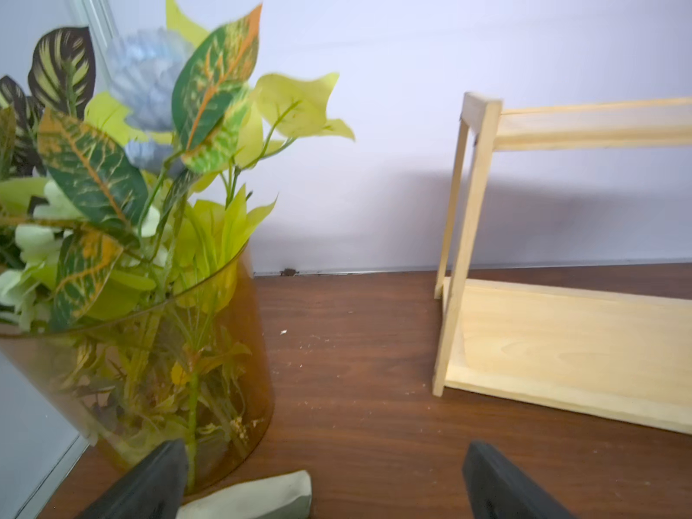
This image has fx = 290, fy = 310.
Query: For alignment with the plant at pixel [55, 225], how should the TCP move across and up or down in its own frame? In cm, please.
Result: To line the gripper up with the plant at pixel [55, 225] in its own frame, it should move 11.9 centimetres to the left and 4.8 centimetres up.
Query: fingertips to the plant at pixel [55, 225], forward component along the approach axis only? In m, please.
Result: 0.065 metres in the pointing direction.
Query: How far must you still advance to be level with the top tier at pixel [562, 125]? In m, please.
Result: 0.135 metres or so.
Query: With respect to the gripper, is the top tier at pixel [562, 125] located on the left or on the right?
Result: Right, no doubt.
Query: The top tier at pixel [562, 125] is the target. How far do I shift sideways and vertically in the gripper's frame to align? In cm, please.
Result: Go 14.8 centimetres to the right and 8.5 centimetres up.
